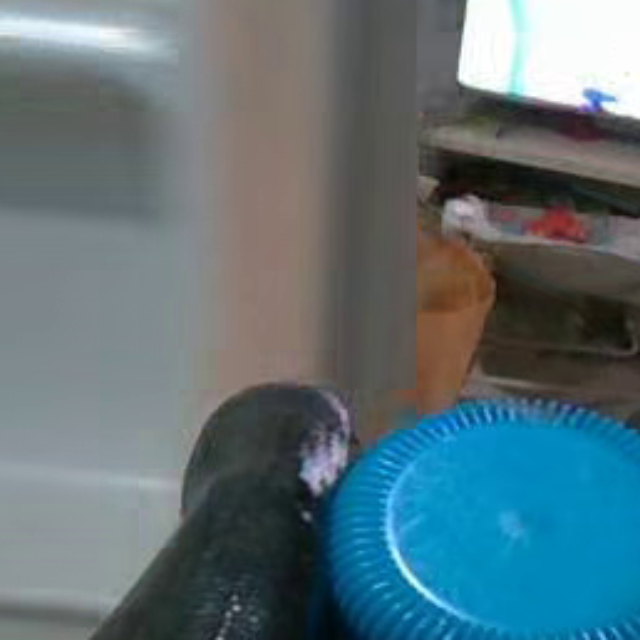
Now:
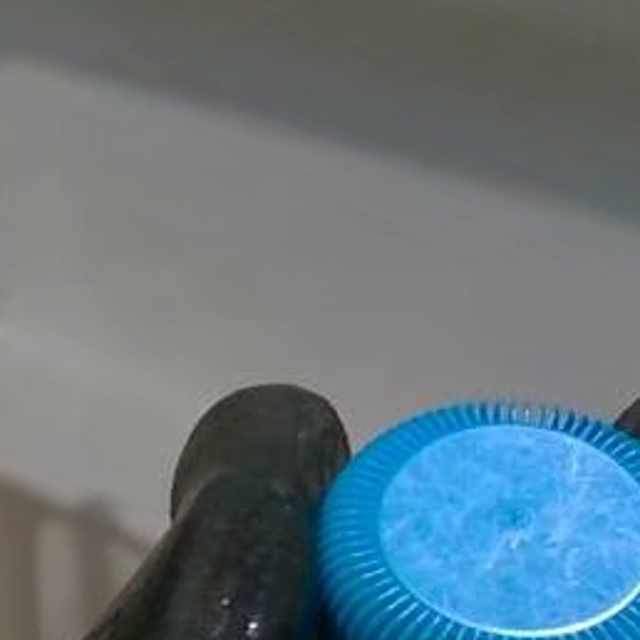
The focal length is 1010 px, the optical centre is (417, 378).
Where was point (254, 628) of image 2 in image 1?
on the gripper
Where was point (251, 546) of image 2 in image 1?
on the gripper
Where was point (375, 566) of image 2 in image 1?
moved
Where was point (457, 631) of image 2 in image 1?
moved
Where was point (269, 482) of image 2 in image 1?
on the gripper
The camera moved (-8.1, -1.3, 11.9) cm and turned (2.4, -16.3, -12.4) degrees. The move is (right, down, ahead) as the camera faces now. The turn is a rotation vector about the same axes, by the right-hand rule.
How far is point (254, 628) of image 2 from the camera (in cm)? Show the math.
Match in image 1: it moves with the camera, so can't triangulate
Depth ≈ 6.4 cm
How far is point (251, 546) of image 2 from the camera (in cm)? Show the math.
Match in image 1: it moves with the camera, so can't triangulate
Depth ≈ 7.0 cm
